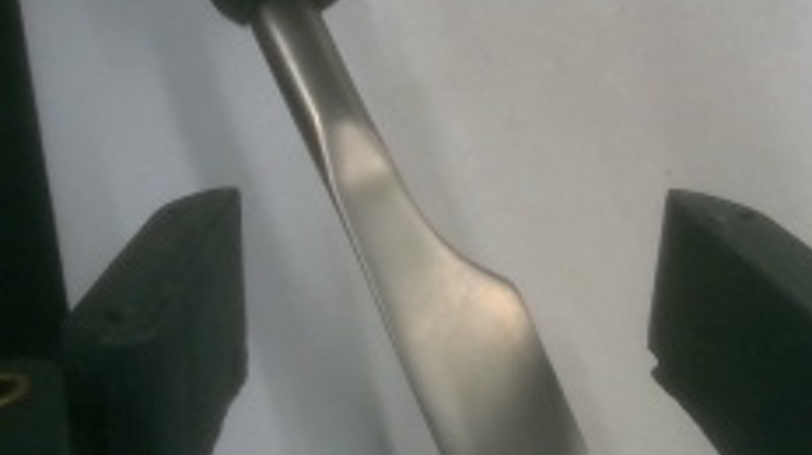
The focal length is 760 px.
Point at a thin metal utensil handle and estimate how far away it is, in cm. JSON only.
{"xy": [467, 341], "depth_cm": 8.6}
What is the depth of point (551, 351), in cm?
16.9
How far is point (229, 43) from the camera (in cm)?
17.7
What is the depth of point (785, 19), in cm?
20.3
